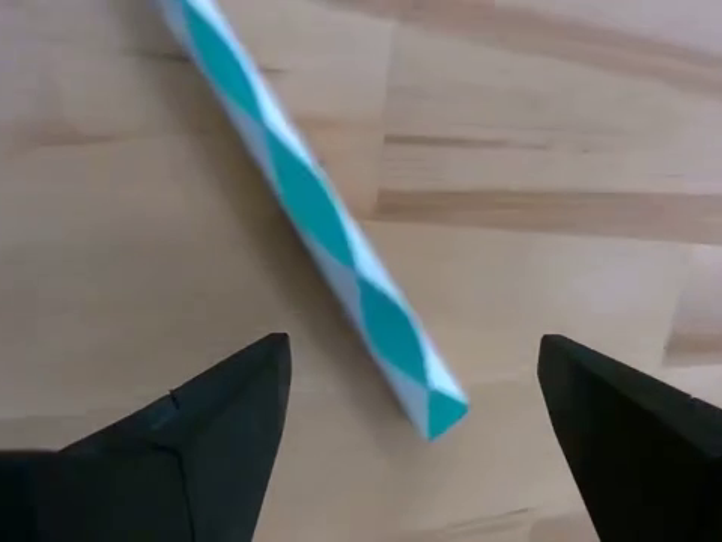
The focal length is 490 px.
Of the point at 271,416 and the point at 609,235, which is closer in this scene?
the point at 271,416

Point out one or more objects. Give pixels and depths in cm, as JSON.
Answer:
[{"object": "teal-and-white striped straw", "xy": [300, 190], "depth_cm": 10.0}]

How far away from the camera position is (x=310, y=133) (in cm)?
10.5

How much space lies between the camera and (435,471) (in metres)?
0.141

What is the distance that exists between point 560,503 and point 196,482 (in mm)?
147

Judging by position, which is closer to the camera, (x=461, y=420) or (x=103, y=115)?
(x=103, y=115)

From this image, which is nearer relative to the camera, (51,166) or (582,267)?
(51,166)

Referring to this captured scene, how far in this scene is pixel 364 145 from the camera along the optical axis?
4.31 inches

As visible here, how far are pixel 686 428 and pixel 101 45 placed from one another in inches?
4.40

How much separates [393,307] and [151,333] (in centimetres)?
5.2

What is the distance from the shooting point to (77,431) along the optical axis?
0.103 m

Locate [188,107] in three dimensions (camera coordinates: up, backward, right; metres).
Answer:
(0.032, -0.096, -0.033)

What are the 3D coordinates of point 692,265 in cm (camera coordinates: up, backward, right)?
(0.2, -15.8, 11.1)

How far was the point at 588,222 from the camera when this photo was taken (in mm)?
138

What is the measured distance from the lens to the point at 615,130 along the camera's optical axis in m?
0.133

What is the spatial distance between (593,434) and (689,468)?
0.071 feet

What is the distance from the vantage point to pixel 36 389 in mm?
98

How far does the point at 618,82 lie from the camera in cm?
12.9
